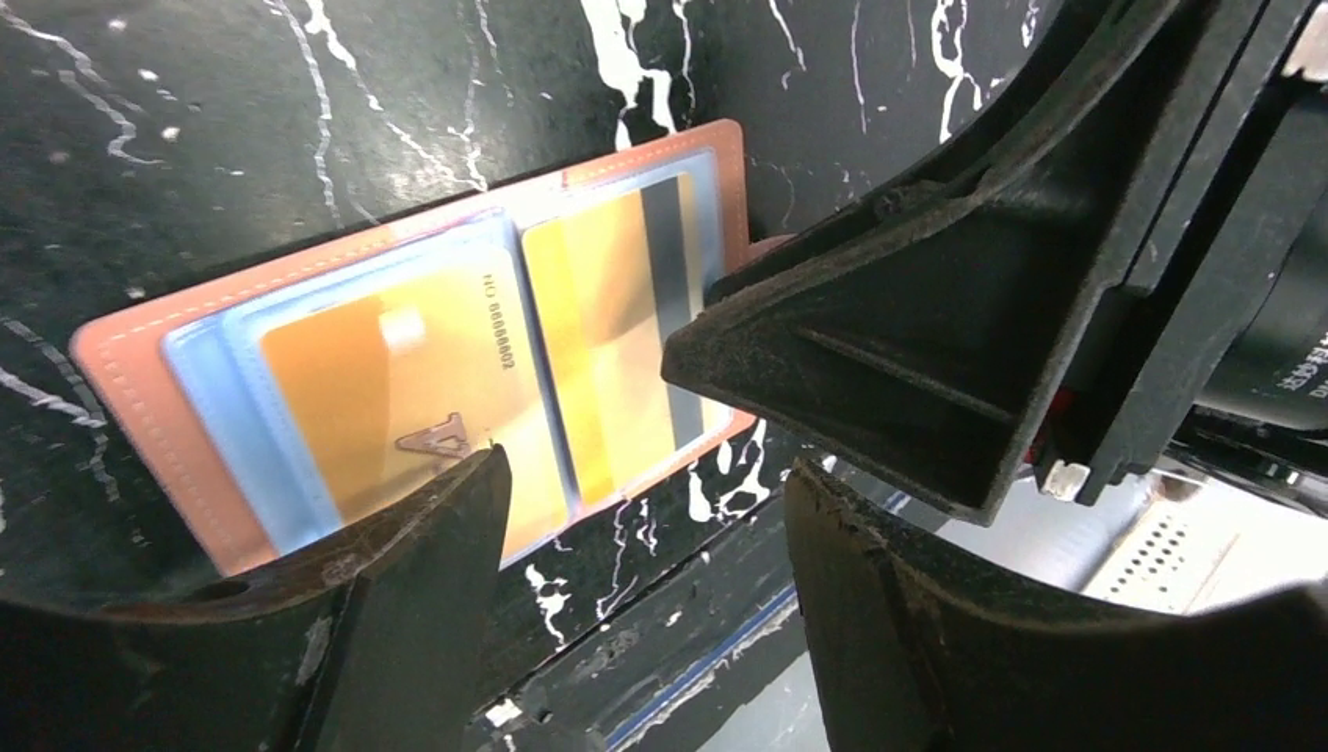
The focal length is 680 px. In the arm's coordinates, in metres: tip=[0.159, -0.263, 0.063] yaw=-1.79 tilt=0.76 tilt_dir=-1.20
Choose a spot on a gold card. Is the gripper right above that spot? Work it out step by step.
Gold card: pixel (403, 368)
Spot straight below the gripper: (550, 396)
Error right in the picture: about -0.036 m
Error up in the picture: about 0.020 m
Picture right, in the arm's axes = (cos(yaw), sin(yaw)) = (cos(-1.79), sin(-1.79)) = (-0.217, -0.976)
Picture up, in the arm's axes = (-sin(yaw), cos(yaw)) = (0.976, -0.217)
Move = error right * picture right + error up * picture up = -0.036 * (-0.217, -0.976) + 0.020 * (0.976, -0.217) = (0.027, 0.031) m
Target = tip + move = (0.159, -0.263) + (0.027, 0.031) = (0.186, -0.232) m
Length of the move = sqrt(0.027^2 + 0.031^2) = 0.041 m
Lined up (within 0.02 m)? 0.041 >= 0.02, so no
